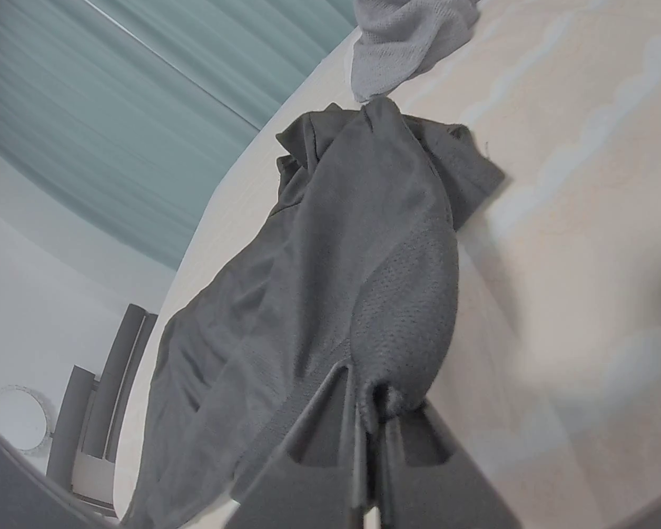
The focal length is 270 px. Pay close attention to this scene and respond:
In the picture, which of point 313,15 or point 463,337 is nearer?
point 463,337

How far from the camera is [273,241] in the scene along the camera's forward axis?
28.8 cm

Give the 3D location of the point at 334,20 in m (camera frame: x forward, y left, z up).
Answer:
(1.034, 0.014, 1.196)

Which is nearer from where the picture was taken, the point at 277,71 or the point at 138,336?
the point at 277,71

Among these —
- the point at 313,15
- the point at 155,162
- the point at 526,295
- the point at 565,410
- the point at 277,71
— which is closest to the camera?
the point at 565,410

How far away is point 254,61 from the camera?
3.891 feet

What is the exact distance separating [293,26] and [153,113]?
98.9 centimetres

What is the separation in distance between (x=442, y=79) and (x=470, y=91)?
47mm

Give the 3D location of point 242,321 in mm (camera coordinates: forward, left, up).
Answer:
(273, 89, -58)

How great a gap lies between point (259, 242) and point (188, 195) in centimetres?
183.4

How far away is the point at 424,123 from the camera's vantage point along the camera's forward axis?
145mm

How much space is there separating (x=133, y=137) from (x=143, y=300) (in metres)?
1.330

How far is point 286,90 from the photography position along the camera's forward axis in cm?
131.4

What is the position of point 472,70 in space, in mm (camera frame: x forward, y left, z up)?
(155, -105, 143)

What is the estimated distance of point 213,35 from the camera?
106.1cm

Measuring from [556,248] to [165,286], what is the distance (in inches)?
108.28

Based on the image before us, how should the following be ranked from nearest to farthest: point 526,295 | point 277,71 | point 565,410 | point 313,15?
point 565,410
point 526,295
point 313,15
point 277,71

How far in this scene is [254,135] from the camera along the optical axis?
1.512 meters

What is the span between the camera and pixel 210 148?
5.120 ft

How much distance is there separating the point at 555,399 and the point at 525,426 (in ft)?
0.041

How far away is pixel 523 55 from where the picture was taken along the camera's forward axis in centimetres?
11.9

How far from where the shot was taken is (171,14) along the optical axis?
37.36 inches

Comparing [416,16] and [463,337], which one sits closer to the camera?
[463,337]
